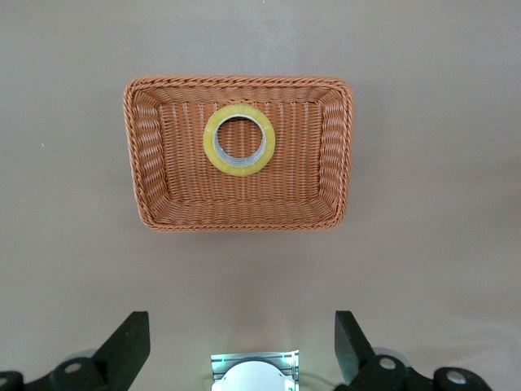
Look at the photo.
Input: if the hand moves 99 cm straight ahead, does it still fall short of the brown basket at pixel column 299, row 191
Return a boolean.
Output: false
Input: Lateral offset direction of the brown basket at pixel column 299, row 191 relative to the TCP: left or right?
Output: right
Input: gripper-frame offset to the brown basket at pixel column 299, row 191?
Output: right: 7.5 cm / up: 3.9 cm / forward: 41.5 cm
